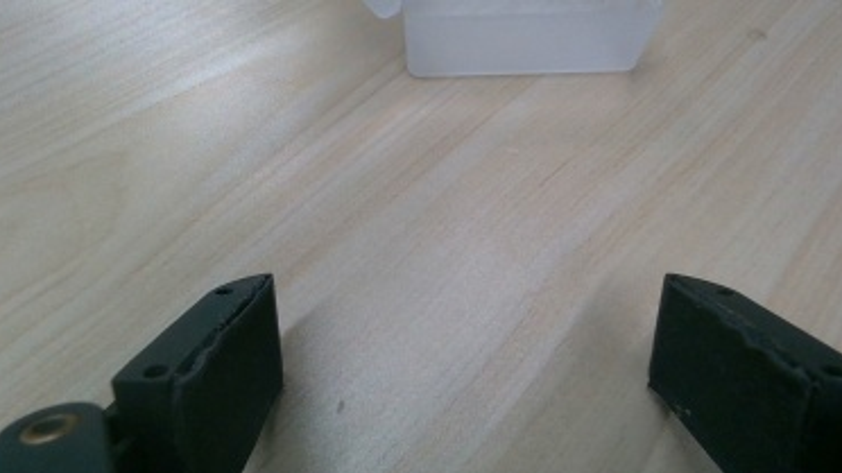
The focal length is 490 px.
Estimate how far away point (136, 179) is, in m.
0.129
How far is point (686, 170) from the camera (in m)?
0.131
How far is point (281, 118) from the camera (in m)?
0.140
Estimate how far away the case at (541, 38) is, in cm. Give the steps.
True span ≈ 7.0 cm
Endpoints: (406, 38), (648, 38)
Apparent span = 648 - 406 = 242 px
Distance from the camera = focal length × true span / apparent span = 490 × 7.0 / 242 = 14.2 cm
